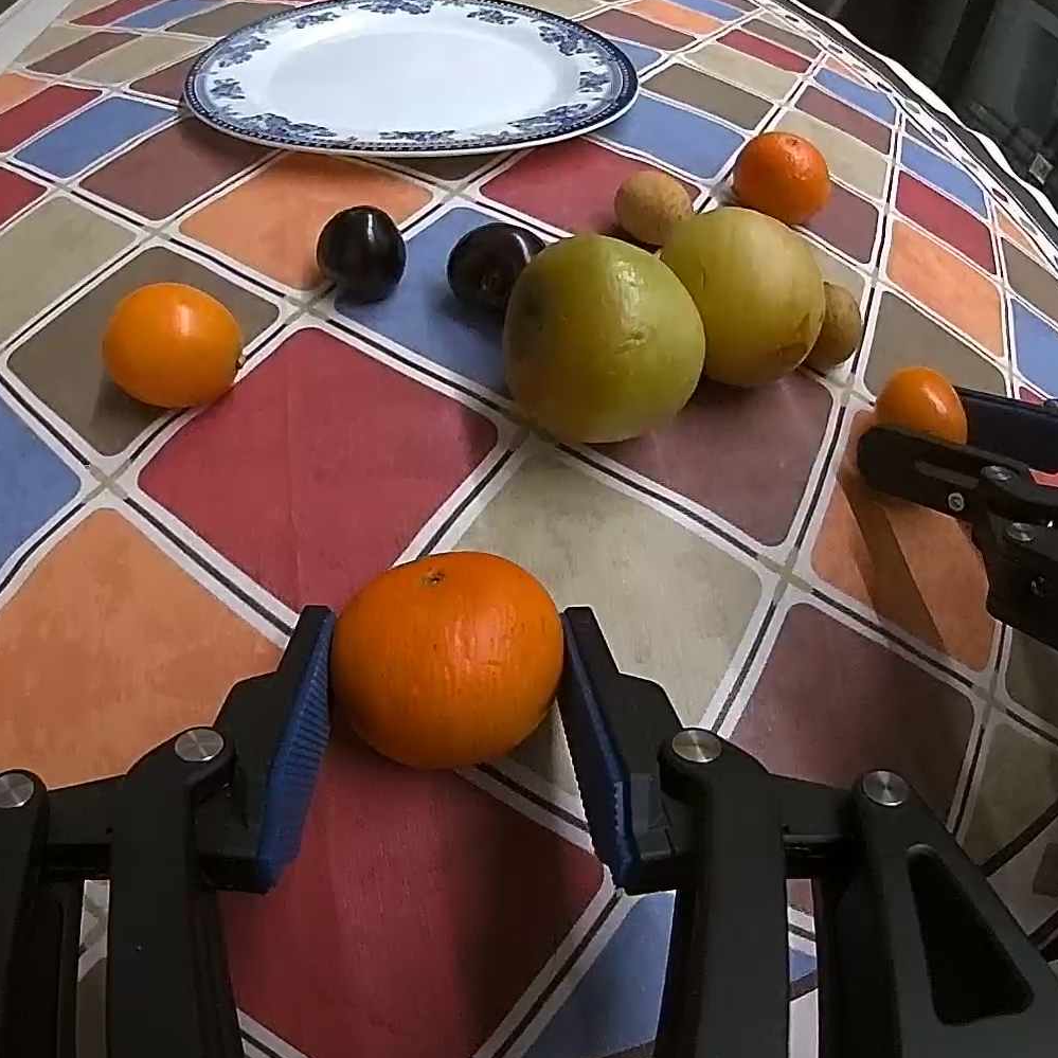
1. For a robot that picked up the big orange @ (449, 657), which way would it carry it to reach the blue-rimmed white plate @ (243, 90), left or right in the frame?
Left.
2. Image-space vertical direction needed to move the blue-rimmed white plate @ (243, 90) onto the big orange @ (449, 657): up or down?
Down.
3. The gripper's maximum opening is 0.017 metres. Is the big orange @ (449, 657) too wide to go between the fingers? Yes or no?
Yes.
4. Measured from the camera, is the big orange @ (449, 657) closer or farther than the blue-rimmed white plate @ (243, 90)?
Closer.
